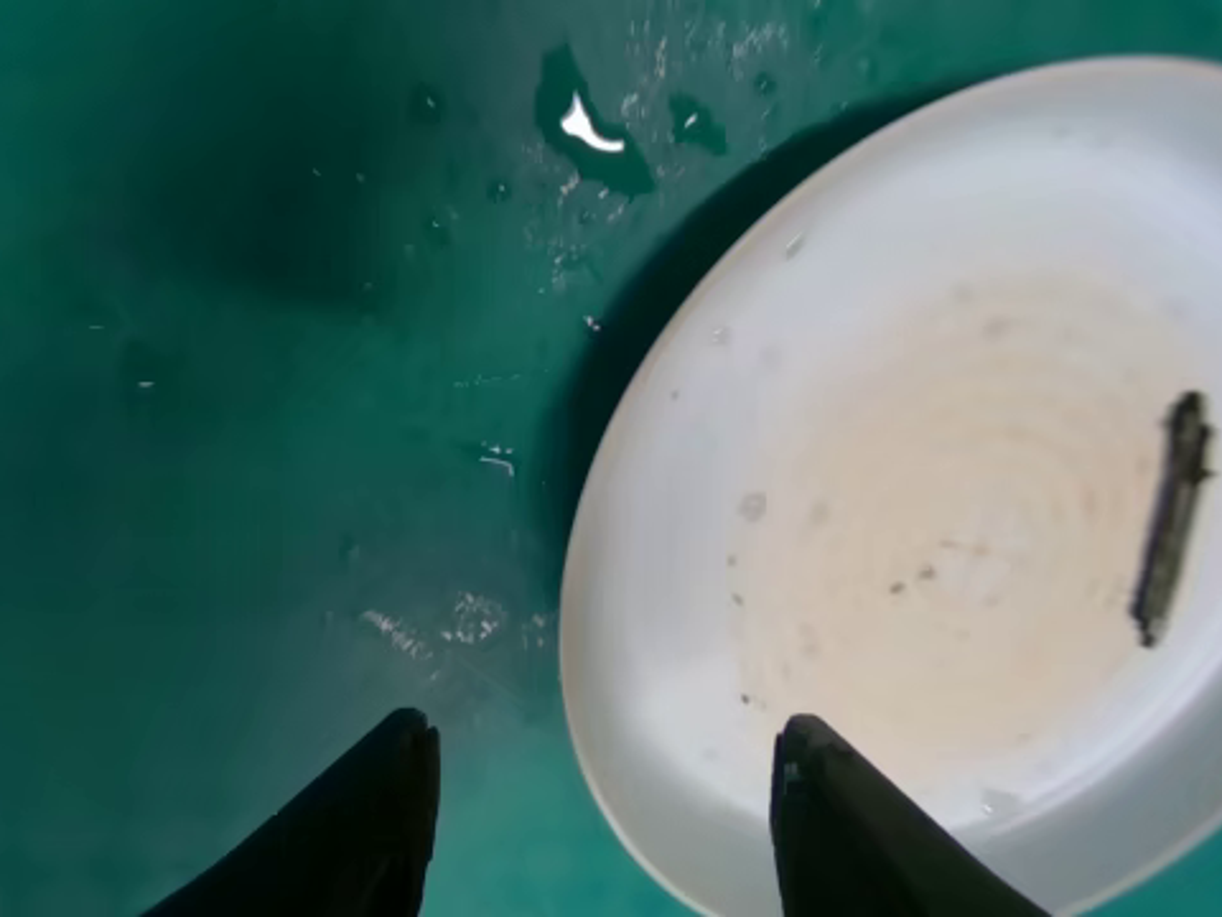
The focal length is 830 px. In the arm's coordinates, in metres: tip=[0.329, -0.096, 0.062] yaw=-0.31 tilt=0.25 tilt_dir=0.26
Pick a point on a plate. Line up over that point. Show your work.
Plate: at (1108, 240)
Where the gripper would land: (528, 530)
Error right in the image ~ 0.115 m
Error up in the image ~ 0.053 m
Image right, in the arm's axes = (cos(yaw), sin(yaw)) = (cos(-0.31), sin(-0.31)) = (0.952, -0.305)
Image up, in the arm's axes = (-sin(yaw), cos(yaw)) = (0.305, 0.952)
Move = error right * image right + error up * image up = 0.115 * (0.952, -0.305) + 0.053 * (0.305, 0.952) = (0.126, 0.015) m
Goal = tip + move = (0.329, -0.096) + (0.126, 0.015) = (0.455, -0.081) m
Distance to move = sqrt(0.126**2 + 0.015**2) = 0.127 m
Already lined up (within 0.02 m)? 0.127 >= 0.02, so no
